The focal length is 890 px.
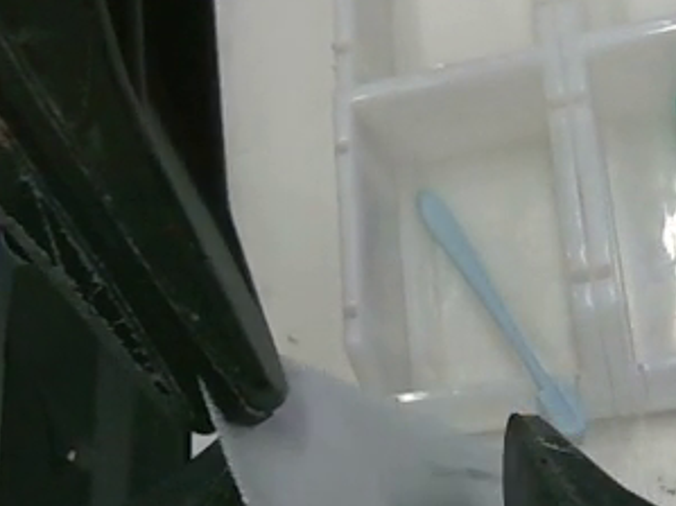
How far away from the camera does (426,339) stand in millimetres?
497

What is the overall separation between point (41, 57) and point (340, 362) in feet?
1.428

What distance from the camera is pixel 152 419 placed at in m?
0.544

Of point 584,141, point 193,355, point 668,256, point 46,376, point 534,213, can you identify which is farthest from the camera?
point 46,376

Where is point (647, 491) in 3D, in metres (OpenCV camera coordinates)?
(0.154, 0.119, 0.425)

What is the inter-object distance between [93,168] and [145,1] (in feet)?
0.148

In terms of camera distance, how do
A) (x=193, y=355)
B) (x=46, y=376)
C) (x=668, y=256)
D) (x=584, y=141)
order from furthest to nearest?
(x=46, y=376), (x=668, y=256), (x=584, y=141), (x=193, y=355)

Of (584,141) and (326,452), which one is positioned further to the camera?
(584,141)

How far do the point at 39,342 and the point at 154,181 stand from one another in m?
0.535

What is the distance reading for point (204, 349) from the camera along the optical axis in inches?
3.93

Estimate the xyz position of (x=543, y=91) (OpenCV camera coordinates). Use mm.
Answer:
(108, -84, 467)

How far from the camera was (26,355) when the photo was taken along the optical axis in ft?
1.951

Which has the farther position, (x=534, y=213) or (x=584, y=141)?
(x=534, y=213)

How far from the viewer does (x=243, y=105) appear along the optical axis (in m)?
0.611

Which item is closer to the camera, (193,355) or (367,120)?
(193,355)

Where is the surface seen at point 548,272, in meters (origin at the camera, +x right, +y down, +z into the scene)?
(0.116, 0.011, 0.484)

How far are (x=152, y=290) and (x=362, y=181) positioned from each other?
374 mm

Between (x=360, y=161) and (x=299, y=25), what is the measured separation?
0.186m

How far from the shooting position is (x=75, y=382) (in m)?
0.573

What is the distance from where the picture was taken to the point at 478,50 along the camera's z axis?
0.555m

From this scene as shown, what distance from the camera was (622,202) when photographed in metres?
0.482

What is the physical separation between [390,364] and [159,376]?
363 millimetres

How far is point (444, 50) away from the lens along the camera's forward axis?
564 millimetres
